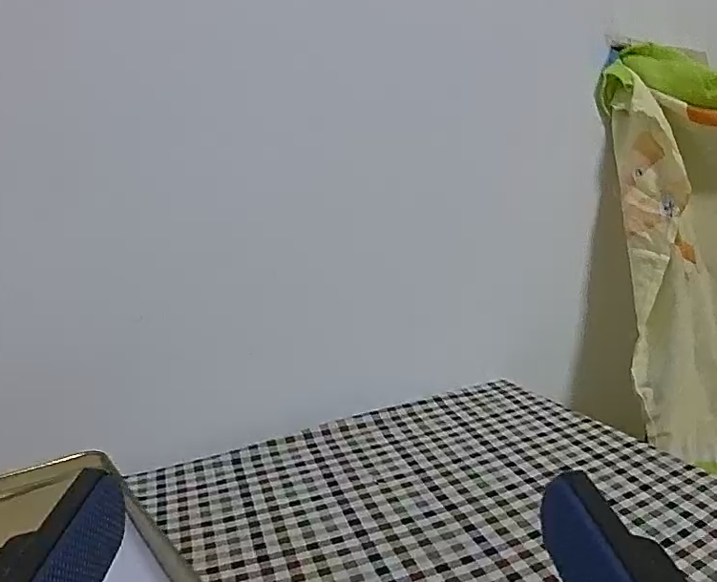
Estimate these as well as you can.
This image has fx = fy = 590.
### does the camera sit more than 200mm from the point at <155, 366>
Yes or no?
yes

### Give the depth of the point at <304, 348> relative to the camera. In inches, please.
17.4in

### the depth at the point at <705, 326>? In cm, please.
46.1cm

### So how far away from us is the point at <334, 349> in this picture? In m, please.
0.449m

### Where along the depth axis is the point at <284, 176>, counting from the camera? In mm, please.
413mm

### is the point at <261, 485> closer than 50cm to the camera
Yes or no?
yes

